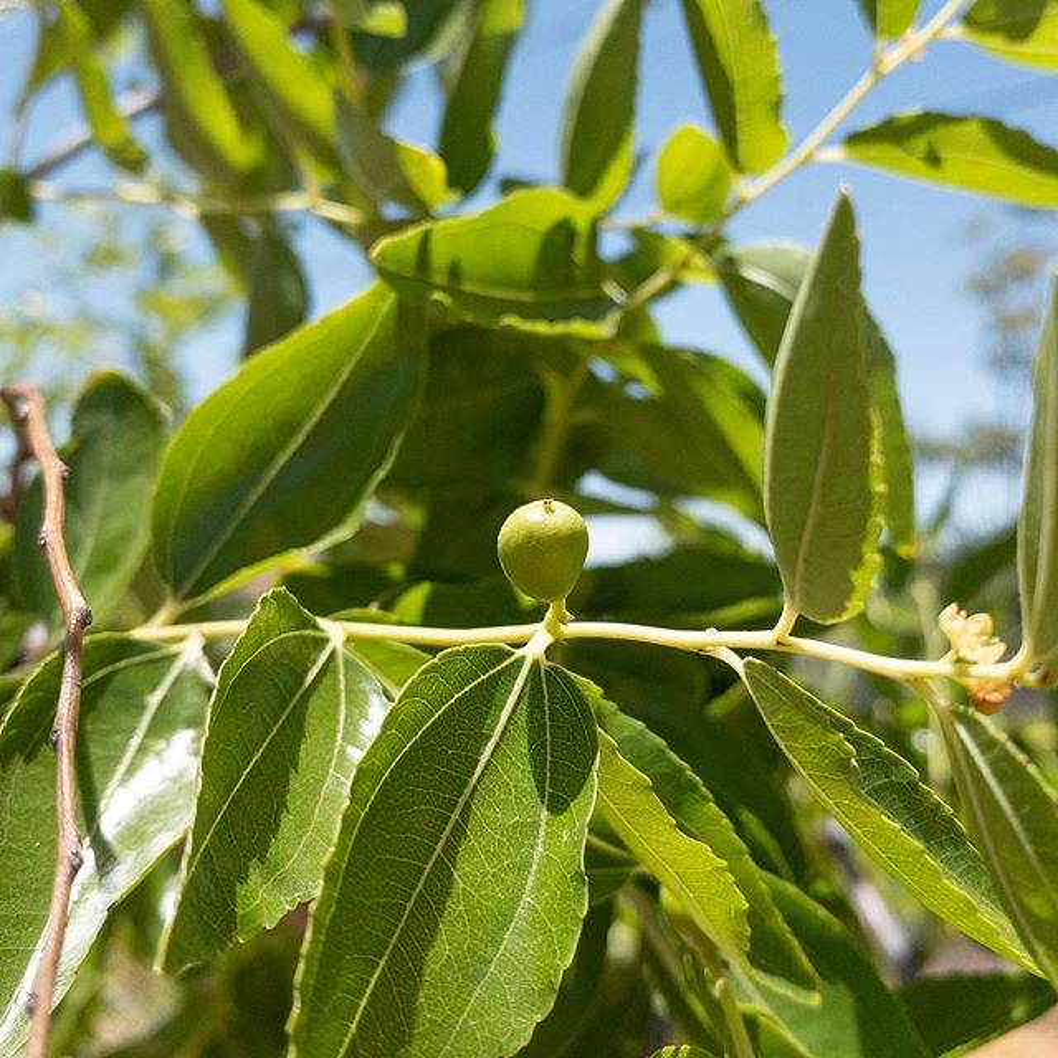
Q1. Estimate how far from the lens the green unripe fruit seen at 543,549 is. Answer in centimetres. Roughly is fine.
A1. roughly 20cm

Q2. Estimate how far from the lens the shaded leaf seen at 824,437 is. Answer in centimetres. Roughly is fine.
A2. roughly 20cm

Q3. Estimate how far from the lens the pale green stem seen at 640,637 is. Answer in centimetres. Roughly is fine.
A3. roughly 21cm

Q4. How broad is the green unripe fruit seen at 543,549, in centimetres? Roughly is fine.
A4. roughly 1cm

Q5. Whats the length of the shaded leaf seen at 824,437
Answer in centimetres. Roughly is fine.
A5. roughly 5cm

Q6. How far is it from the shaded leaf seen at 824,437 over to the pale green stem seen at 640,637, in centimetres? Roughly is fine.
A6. roughly 3cm

